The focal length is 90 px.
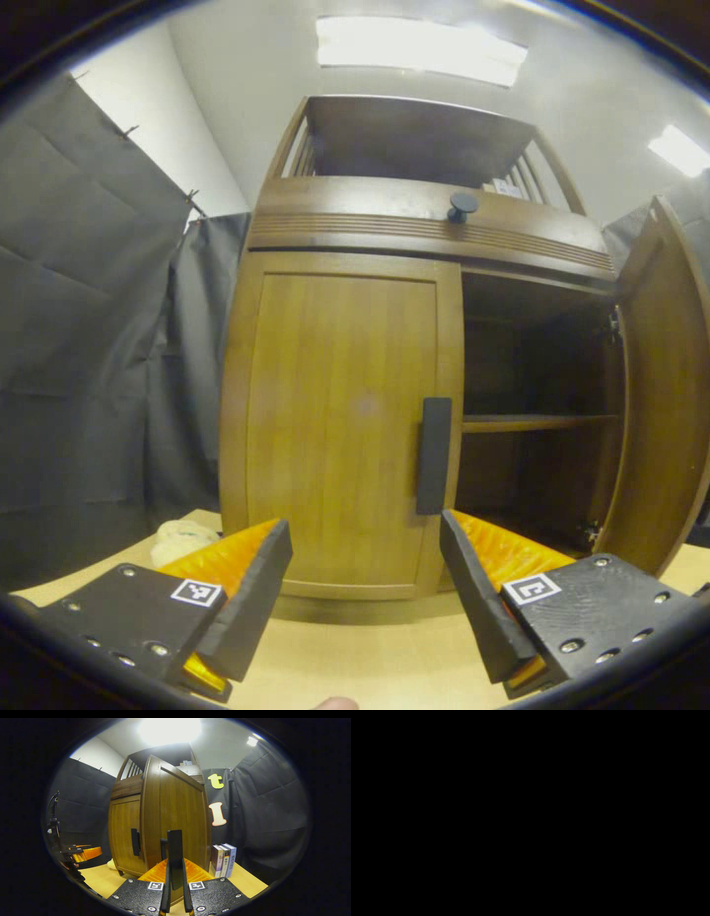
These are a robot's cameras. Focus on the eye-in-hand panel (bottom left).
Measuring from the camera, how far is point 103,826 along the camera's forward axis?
84.8 cm

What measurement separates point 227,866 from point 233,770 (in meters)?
1.232

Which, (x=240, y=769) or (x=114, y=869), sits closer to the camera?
(x=114, y=869)

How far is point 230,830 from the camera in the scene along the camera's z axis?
0.850 metres

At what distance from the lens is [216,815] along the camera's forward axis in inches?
35.74

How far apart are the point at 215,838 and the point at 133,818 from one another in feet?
2.784

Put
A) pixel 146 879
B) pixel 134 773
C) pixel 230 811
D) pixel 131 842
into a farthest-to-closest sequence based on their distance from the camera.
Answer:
pixel 230 811, pixel 134 773, pixel 131 842, pixel 146 879

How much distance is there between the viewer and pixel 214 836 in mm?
889

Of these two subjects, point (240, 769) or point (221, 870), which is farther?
point (240, 769)

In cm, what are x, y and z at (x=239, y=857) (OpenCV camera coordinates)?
(71.4, 48.8, 72.5)

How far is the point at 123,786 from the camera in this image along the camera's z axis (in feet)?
1.357

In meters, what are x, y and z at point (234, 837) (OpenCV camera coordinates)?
(0.660, 0.237, 0.829)

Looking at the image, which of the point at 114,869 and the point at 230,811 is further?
the point at 230,811

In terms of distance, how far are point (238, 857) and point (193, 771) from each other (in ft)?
3.447

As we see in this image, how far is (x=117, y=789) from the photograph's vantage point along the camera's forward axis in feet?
1.371

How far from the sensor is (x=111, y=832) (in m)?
0.391

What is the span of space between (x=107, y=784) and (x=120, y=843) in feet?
3.762

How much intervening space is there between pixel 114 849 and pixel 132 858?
0.446 feet

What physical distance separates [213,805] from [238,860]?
0.806 meters

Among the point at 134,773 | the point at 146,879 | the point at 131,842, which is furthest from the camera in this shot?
the point at 134,773

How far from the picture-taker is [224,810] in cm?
88.2

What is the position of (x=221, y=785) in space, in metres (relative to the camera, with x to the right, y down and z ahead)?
(0.594, -0.505, 0.960)

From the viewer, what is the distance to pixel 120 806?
39.8 centimetres
